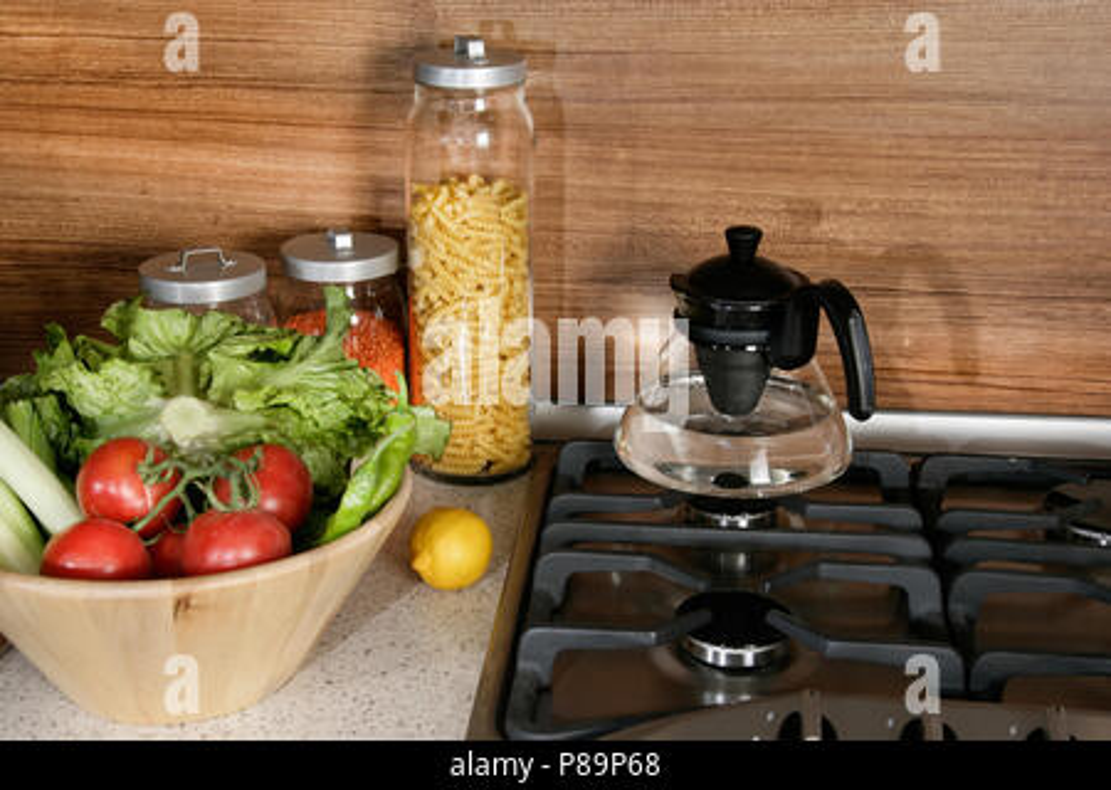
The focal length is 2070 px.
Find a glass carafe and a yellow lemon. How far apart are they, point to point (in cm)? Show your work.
Glass carafe: pixel (749, 383), depth: about 152.9 cm
Yellow lemon: pixel (450, 549), depth: about 148.9 cm
Gap in the image plane: about 24.9 cm
Depth gap = 152.9 - 148.9 = 4.0 cm
Total distance = sqrt(gap in the image plane^2 + depth gap^2) = sqrt(24.9^2 + 4.0^2) = 25.2 cm
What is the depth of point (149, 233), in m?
1.752
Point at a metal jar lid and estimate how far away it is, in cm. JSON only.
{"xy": [203, 275], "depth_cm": 157.2}
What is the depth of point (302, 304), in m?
1.658
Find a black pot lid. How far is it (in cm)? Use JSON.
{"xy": [736, 285], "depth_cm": 148.1}
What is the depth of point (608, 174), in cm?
169.5
